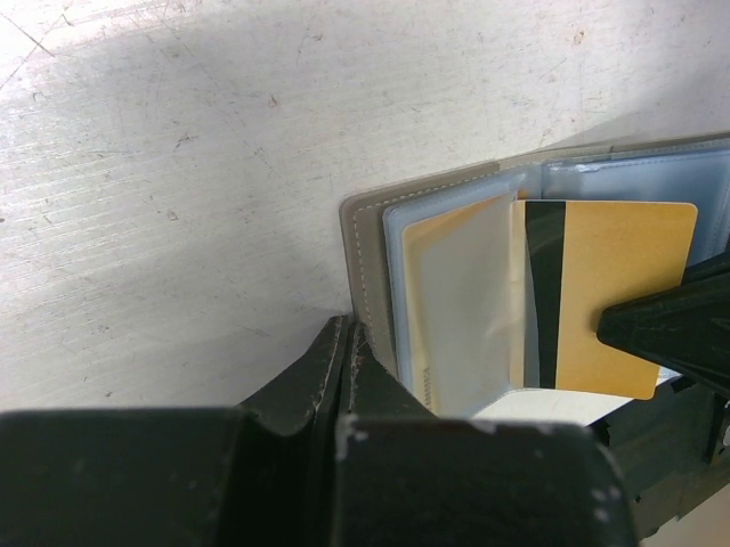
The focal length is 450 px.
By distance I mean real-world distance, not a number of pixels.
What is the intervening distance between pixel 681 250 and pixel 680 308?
1.8 centimetres

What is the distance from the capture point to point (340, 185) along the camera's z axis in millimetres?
133

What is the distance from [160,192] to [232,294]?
0.035m

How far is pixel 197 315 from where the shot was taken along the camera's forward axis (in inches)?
5.12

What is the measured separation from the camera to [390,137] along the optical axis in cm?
13.4

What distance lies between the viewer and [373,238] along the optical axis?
0.142 m

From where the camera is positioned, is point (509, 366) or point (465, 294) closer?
point (465, 294)

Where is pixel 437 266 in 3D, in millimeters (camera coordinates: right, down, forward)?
(25, -4, 151)

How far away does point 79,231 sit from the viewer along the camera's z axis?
0.110 metres

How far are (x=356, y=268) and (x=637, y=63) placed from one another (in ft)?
0.419

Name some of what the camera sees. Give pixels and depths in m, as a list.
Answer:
- gold credit card (616, 286): 0.152 m

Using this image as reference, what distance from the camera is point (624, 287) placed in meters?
0.151

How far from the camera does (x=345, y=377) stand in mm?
94

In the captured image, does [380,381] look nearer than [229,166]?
Yes

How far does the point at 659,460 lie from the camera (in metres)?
0.295

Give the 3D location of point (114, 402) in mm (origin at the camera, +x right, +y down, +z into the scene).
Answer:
(-72, 36, 130)

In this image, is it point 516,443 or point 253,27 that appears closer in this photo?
point 516,443

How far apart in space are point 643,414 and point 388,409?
26.1cm
